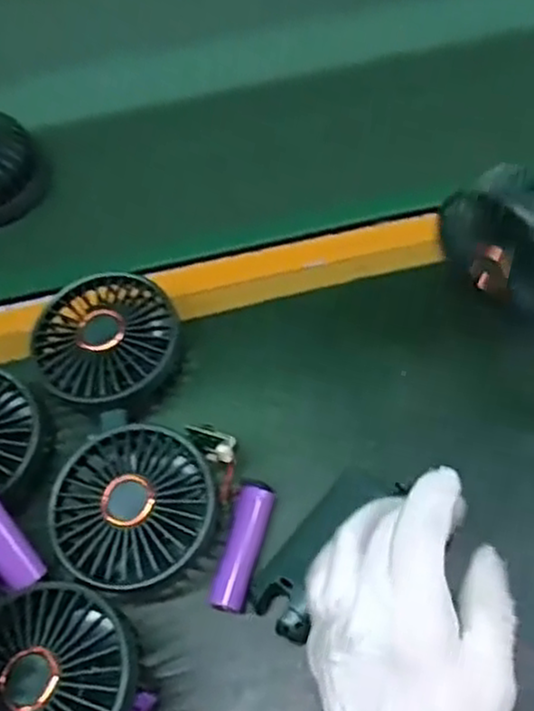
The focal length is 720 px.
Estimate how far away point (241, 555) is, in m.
0.392
